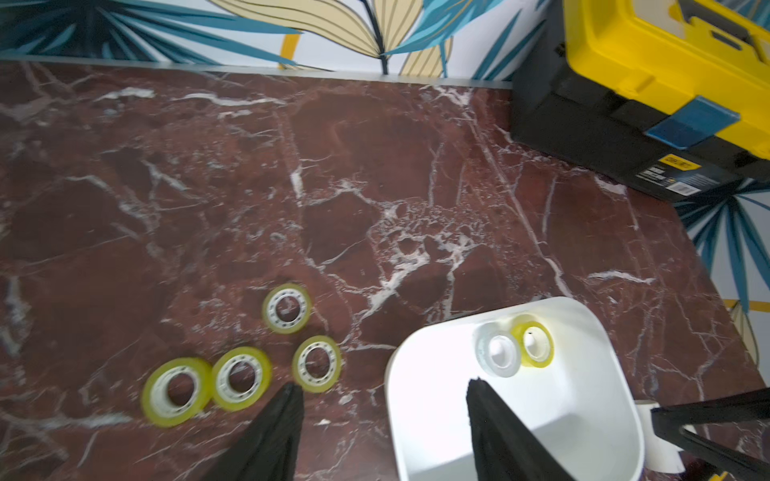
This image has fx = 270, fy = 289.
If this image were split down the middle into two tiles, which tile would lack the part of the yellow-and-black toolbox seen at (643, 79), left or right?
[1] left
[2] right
[1] left
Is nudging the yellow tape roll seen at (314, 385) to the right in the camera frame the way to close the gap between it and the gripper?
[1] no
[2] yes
[2] yes
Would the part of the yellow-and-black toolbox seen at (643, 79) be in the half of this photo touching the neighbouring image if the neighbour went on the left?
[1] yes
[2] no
[2] no
